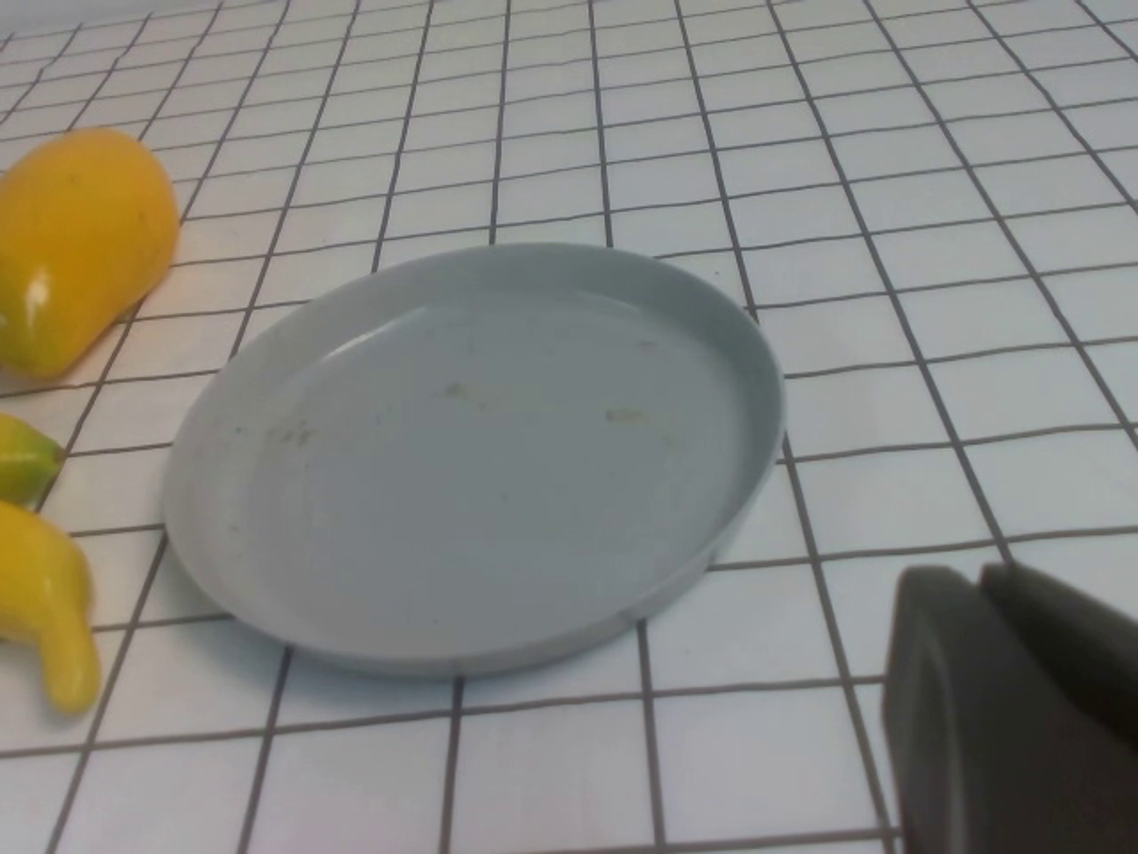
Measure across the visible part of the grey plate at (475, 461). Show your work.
Real size ~ 19.7 cm
Opposite edges: (168, 523), (782, 400)
Size in the image = sqrt((782 - 168)**2 + (523 - 400)**2) = 626 px
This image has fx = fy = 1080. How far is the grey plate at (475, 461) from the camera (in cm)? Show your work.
Distance from the camera = focal length * real size / size in the image = 1080 * 19.7 / 626 = 34.0 cm
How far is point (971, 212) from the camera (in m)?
0.45
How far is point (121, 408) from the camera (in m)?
0.42
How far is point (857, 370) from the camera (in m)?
0.38
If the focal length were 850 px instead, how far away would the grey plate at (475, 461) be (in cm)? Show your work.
Distance from the camera = focal length * real size / size in the image = 850 * 19.7 / 626 = 26.7 cm
